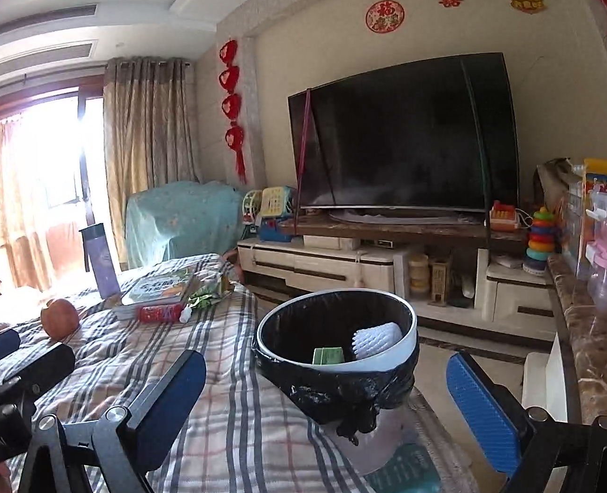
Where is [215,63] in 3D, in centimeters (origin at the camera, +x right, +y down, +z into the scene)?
(-86.8, -177.8, 229.5)

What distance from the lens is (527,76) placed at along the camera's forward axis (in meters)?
0.847

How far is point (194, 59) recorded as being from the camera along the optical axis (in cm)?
248.6

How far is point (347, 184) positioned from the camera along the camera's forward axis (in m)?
1.486

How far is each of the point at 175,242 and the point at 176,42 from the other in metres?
1.974

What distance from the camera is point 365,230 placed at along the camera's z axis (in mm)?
1253

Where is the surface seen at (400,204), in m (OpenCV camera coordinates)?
(0.456, -0.201, 1.302)

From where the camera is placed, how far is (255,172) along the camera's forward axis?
82.81 inches

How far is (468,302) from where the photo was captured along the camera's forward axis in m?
1.061

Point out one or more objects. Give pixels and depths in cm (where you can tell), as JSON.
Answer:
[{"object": "white foam fruit net", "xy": [377, 335]}, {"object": "green carton", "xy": [328, 355], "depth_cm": 29.6}]

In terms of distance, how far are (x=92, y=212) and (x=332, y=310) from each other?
2.650m

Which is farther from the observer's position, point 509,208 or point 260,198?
point 260,198

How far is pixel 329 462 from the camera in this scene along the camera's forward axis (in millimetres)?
183

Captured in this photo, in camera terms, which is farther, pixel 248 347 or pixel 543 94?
pixel 543 94

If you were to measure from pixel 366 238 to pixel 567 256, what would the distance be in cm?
85.0

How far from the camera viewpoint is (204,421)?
229mm

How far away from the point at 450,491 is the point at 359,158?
1380 mm

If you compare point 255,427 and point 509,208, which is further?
point 509,208
